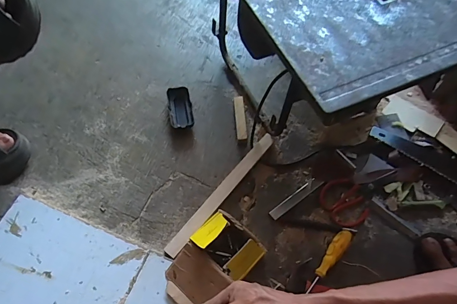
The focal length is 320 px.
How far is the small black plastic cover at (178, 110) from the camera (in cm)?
73.1
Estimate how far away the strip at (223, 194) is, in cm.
64.9
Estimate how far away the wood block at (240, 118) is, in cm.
71.5
